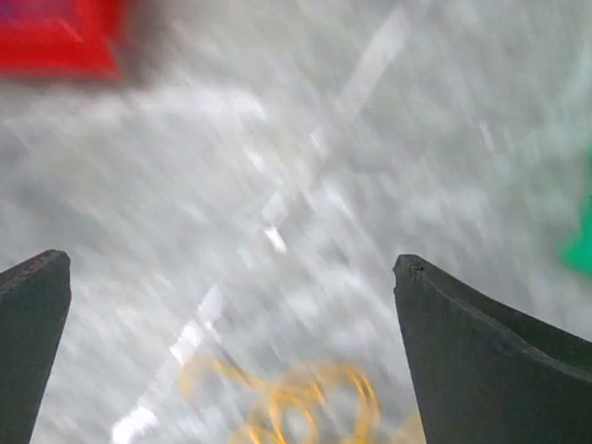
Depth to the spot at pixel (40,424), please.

Roughly 12.4 inches.

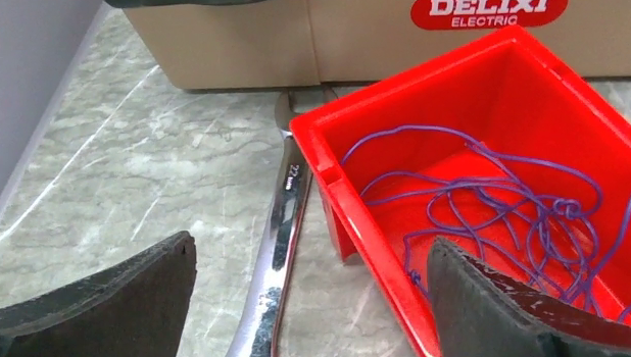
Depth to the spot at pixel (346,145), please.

Roughly 8.3 inches.

